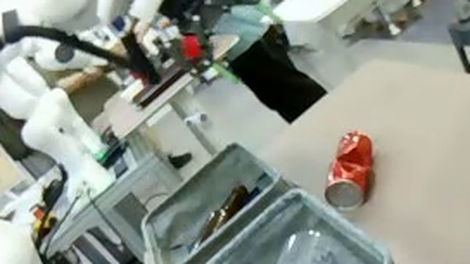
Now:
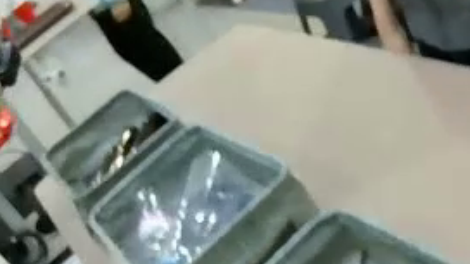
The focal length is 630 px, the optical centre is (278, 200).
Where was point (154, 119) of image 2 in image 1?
[262, 180]
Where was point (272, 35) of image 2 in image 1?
[405, 72]
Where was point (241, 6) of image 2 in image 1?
[398, 38]
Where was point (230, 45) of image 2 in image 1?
[360, 86]
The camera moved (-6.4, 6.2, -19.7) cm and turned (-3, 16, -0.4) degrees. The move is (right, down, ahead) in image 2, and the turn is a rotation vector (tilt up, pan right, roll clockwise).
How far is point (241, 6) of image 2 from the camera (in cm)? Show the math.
In image 1: (398, 38)
Lens distortion: too large to triangulate
Depth by eye ~ 377.4 cm
